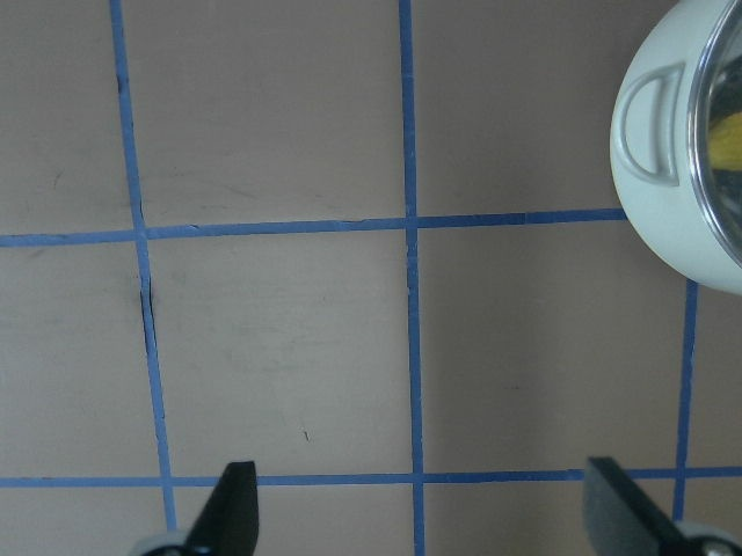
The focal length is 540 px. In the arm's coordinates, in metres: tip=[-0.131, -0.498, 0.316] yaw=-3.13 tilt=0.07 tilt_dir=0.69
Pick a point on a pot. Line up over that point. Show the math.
Pot: pixel (661, 221)
Going straight down, the gripper lands at: (407, 291)
Error right in the image ≈ 0.177 m
Error up in the image ≈ 0.064 m
Image right, in the arm's axes = (cos(yaw), sin(yaw)) = (cos(-3.13), sin(-3.13)) = (-1.000, -0.012)
Image up, in the arm's axes = (-sin(yaw), cos(yaw)) = (0.012, -1.000)
Move = error right × image right + error up × image up = 0.177 × (-1.000, -0.012) + 0.064 × (0.012, -1.000) = (-0.176, -0.066) m
New position = tip + move = (-0.131, -0.498) + (-0.176, -0.066) = (-0.307, -0.564) m
Distance to move = √((-0.176)² + (-0.066)²) = 0.188 m
Lined up before moving (within 0.02 m)? 0.188 ≥ 0.02, so no
